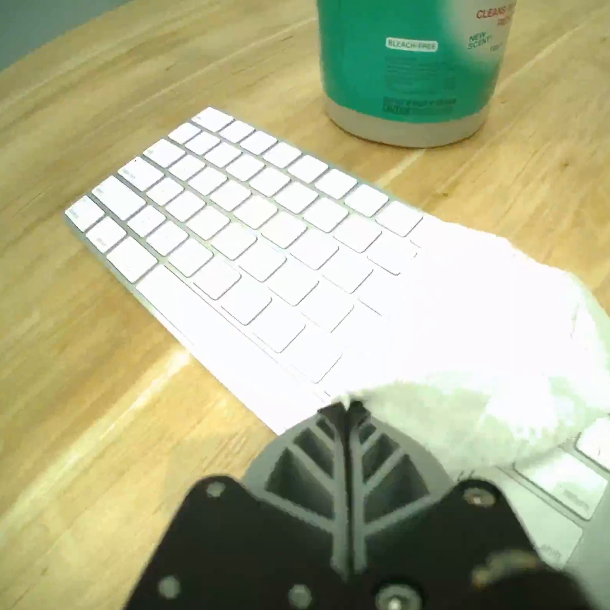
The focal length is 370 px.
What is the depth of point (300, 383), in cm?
13.5
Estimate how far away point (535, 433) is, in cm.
11.6
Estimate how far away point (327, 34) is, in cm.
18.0
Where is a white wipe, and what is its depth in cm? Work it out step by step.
Pixel: (499, 358)
Edges: (395, 294), (586, 426)
Span in the image = √((586 - 395)² + (426 - 294)²) = 232 px
True span ≈ 8.2 cm
Distance = focal length · true span / span in the image = 370 · 8.2 / 232 = 13.1 cm
